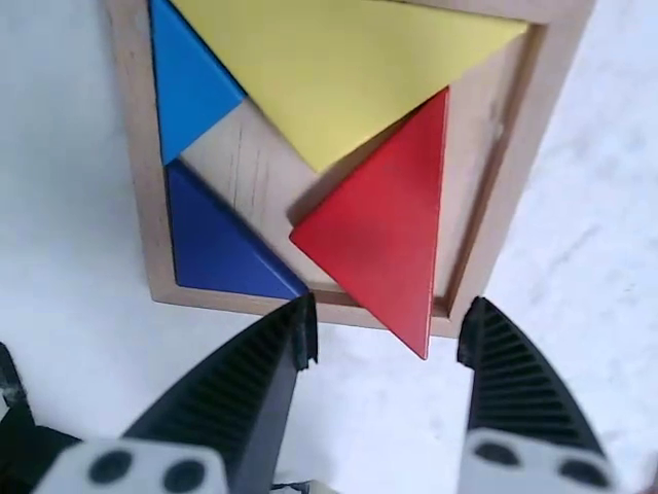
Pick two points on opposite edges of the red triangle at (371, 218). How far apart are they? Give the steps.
Actual size: about 4.4 cm
Edges: (307, 213), (439, 224)
Size in the image = sqrt((439 - 307)^2 + (224 - 213)^2) = 132 px
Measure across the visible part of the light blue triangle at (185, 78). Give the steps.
Actual size: about 2.2 cm
Edges: (156, 81), (229, 76)
Size in the image = sqrt((229 - 156)^2 + (81 - 76)^2) = 73 px
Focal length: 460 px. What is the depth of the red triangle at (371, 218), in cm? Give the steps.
Distance from the camera = focal length * actual size / size in the image = 460 * 4.4 / 132 = 15.3 cm
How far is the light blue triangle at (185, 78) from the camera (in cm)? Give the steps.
Distance from the camera = focal length * actual size / size in the image = 460 * 2.2 / 73 = 13.9 cm
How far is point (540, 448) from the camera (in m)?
0.078
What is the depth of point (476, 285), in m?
0.171
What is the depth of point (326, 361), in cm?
20.1
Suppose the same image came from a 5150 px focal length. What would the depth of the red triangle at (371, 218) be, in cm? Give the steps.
Distance from the camera = focal length * actual size / size in the image = 5150 * 4.4 / 132 = 171.7 cm
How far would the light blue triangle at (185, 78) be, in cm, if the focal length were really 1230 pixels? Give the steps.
Distance from the camera = focal length * actual size / size in the image = 1230 * 2.2 / 73 = 37.1 cm
